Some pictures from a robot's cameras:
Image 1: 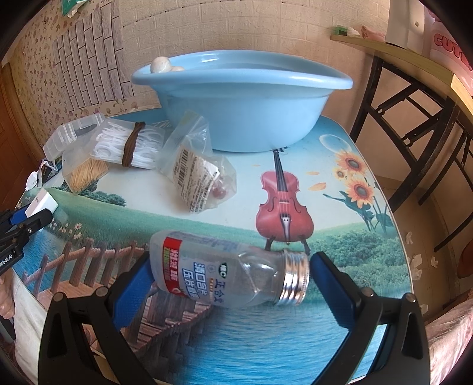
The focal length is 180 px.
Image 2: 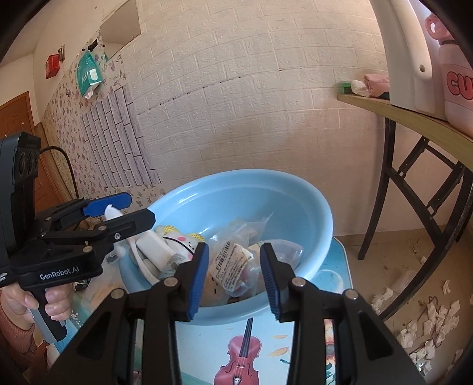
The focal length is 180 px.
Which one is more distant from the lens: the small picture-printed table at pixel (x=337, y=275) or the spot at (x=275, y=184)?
The spot at (x=275, y=184).
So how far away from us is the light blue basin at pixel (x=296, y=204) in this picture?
23.4 cm.
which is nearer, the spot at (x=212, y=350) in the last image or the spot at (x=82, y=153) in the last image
The spot at (x=212, y=350) in the last image.
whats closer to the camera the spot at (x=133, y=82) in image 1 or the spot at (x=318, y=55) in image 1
The spot at (x=133, y=82) in image 1.
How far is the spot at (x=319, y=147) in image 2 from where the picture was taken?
61.4 cm.
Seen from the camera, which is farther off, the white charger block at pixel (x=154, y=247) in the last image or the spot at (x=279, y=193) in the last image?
The spot at (x=279, y=193) in the last image.
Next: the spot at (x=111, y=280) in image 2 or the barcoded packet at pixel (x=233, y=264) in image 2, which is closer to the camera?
The barcoded packet at pixel (x=233, y=264) in image 2.
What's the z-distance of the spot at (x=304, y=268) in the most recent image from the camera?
12.1 cm.
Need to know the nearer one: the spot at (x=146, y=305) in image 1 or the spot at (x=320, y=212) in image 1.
The spot at (x=146, y=305) in image 1.
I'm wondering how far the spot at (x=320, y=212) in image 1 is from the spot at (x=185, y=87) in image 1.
14.4 cm.
